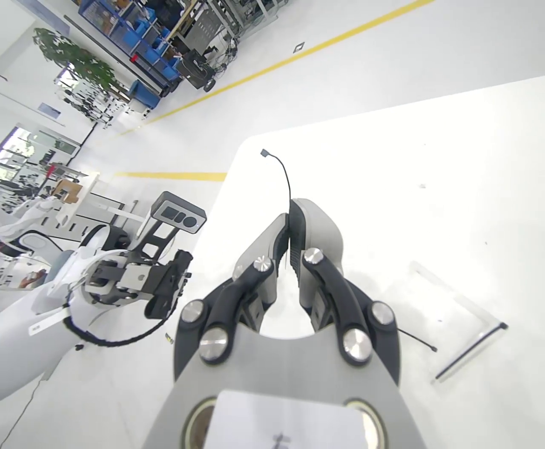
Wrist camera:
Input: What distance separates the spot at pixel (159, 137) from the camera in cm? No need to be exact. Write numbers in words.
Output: three hundred fifty-six centimetres
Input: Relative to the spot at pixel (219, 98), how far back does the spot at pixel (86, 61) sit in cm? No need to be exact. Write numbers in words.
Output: ninety-six centimetres
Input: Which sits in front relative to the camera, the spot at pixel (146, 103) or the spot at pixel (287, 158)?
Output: the spot at pixel (287, 158)
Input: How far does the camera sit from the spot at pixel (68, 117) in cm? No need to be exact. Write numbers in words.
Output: four hundred sixty-four centimetres
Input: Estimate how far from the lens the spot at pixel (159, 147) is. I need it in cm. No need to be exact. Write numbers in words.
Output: three hundred thirty-five centimetres
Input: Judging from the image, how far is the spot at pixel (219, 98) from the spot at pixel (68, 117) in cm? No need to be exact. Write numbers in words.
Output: four hundred seventy-eight centimetres
